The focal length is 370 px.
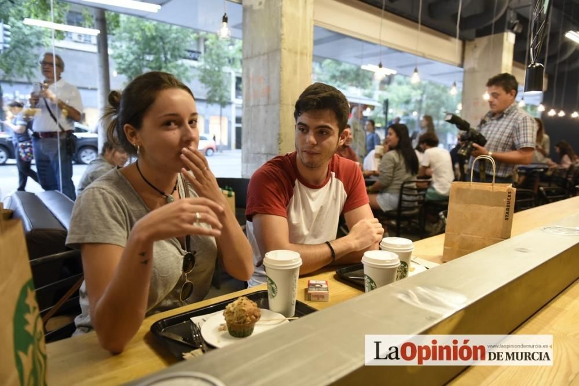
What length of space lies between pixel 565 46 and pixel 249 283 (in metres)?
12.1

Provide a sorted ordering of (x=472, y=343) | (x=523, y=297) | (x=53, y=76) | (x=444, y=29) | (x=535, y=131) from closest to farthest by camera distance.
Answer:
1. (x=472, y=343)
2. (x=523, y=297)
3. (x=535, y=131)
4. (x=53, y=76)
5. (x=444, y=29)

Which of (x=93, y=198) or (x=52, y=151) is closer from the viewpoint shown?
(x=93, y=198)

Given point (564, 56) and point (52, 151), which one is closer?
point (52, 151)

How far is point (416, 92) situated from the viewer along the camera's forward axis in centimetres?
1059

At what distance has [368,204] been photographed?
1.90 m

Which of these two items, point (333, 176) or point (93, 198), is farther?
point (333, 176)

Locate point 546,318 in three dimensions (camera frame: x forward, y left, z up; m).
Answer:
(1.07, -0.74, -0.36)

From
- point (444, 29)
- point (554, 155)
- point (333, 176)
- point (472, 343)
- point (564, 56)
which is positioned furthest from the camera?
point (554, 155)

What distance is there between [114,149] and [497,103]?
3198 mm

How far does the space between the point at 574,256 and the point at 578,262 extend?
91 millimetres

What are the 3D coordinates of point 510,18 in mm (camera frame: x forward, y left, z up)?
(8086, -4787, 3789)

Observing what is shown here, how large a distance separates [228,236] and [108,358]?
0.54 metres

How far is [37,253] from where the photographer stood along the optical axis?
1703mm

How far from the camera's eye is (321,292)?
1134mm

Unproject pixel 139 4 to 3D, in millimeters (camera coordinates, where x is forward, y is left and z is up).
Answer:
(4562, 1837, 2308)

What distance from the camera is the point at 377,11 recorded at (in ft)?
21.9

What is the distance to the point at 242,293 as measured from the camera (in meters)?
1.14

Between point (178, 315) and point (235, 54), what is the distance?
5319 millimetres

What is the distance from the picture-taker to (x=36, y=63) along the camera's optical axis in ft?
13.3

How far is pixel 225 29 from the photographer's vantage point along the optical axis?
14.1ft

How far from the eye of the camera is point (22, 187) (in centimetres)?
425

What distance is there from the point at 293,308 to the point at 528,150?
2771mm
